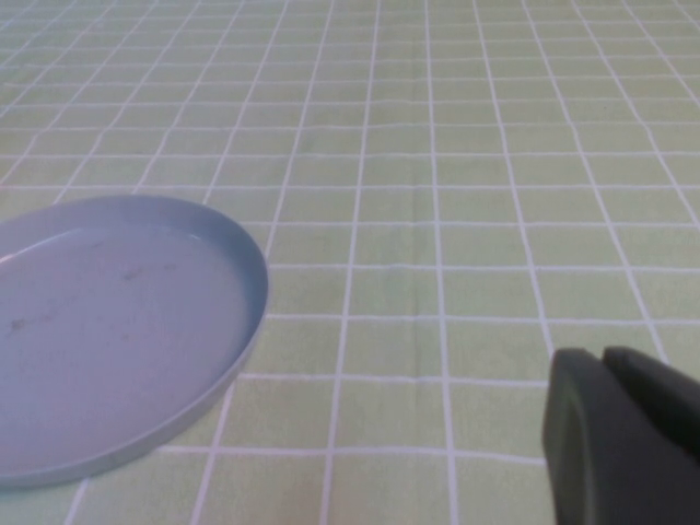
**Question:** At what distance from the camera does the spot at pixel (x=418, y=203) appear?
**Answer:** 430 millimetres

**Question:** For the spot at pixel (x=312, y=146) and the grey-blue plate seen at (x=111, y=329), how much farther from the camera is the first?
**Answer:** 154 millimetres

**Question:** Is the spot at pixel (x=258, y=454) in excess of 600 millimetres from the lens? (yes/no)
**Answer:** no

